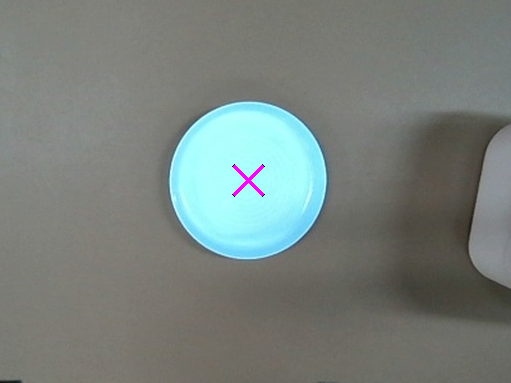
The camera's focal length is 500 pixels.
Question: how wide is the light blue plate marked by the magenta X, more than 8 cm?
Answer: yes

